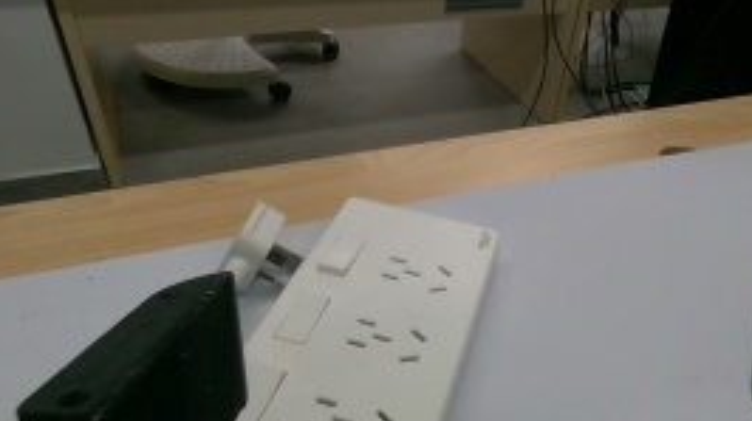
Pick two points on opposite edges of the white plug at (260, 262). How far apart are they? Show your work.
Actual size ≈ 3.8 cm
Edge pixels: (243, 290), (285, 223)
Size in the image = √((285 − 243)² + (290 − 223)²) = 79 px
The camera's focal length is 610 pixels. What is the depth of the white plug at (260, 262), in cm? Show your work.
Distance from the camera = focal length × actual size / size in the image = 610 × 3.8 / 79 = 29.3 cm
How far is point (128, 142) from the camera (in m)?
1.553
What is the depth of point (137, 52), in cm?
176.5
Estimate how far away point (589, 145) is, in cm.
50.5
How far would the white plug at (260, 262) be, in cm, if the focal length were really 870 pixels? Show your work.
Distance from the camera = focal length × actual size / size in the image = 870 × 3.8 / 79 = 41.8 cm
